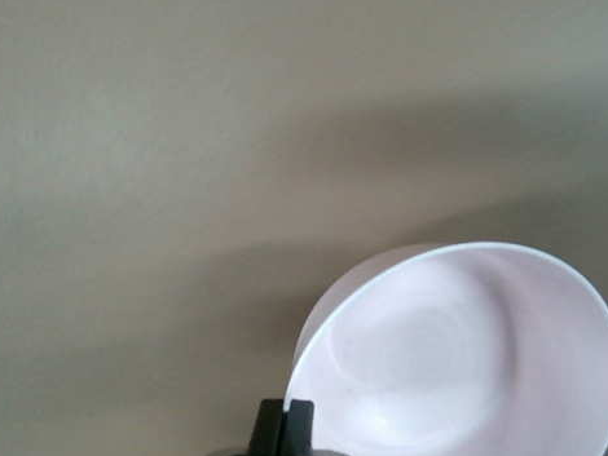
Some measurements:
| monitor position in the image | not in the image |
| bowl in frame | yes |
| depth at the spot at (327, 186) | 238 mm |
